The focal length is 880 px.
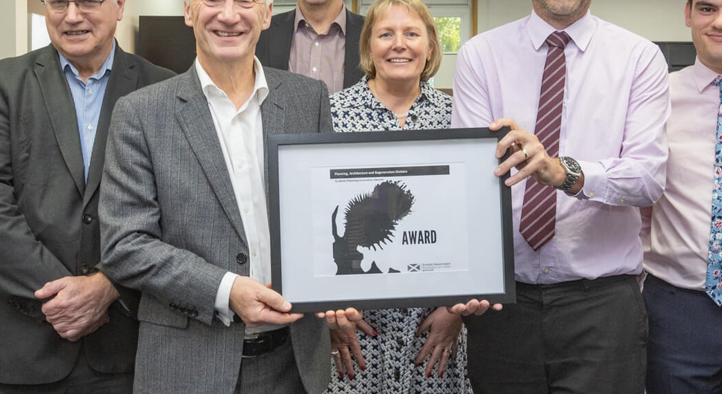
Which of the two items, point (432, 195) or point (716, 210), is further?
point (716, 210)

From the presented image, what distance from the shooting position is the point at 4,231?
1.79 m

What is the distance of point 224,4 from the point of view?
1673mm

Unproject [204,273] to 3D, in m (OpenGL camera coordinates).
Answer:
(-0.28, -0.14, -1.55)

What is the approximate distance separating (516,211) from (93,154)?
36.8 inches

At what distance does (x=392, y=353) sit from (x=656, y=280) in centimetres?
70

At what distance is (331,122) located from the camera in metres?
1.83

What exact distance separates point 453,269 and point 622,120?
0.58 meters

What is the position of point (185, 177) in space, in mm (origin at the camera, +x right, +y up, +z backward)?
(-324, 36, -1628)

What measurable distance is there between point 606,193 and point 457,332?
1.78ft

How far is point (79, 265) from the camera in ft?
6.08

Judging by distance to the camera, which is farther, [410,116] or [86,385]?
[410,116]

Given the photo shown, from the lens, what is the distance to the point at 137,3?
964 centimetres

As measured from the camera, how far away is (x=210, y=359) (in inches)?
63.4

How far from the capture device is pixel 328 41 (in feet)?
9.56

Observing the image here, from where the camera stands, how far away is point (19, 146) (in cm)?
188

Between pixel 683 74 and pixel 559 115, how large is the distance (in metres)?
0.50

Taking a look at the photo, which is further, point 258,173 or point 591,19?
point 591,19

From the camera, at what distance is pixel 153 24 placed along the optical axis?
907 centimetres

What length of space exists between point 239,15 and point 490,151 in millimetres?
543

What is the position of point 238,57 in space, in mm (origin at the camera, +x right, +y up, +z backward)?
(-232, 263, -1672)
